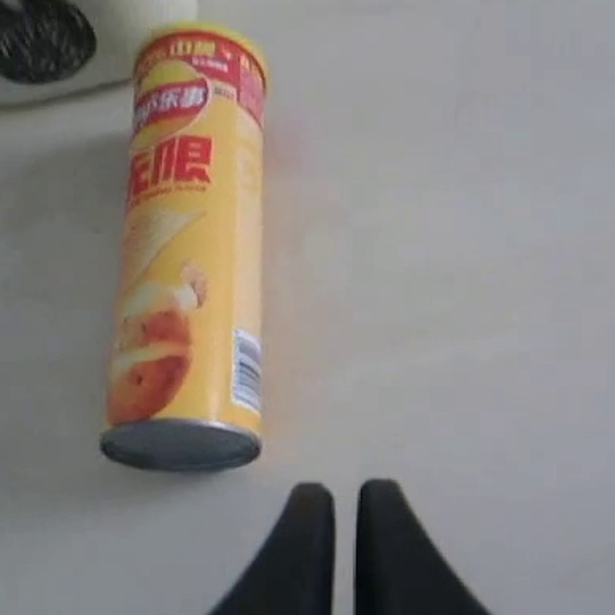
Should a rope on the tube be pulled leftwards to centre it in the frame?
No

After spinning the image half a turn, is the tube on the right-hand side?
Yes

